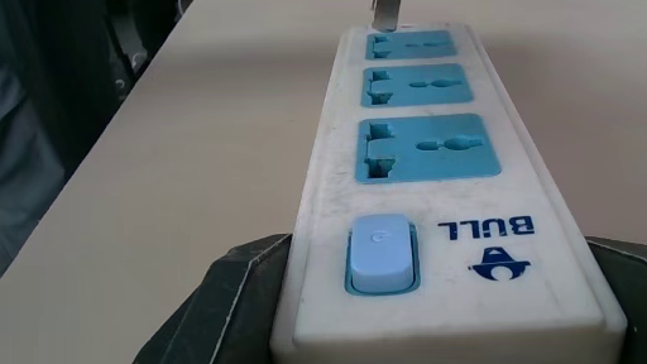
Taking the camera as the origin, where is the blue button? Express it as x, y, z in m along x right, y down, z forward. [-0.003, 0.008, 0.081]
so where's the strip relative to the camera? x, y, z please, in m, axes x right, y down, z forward. [0.006, 0.000, 0.097]
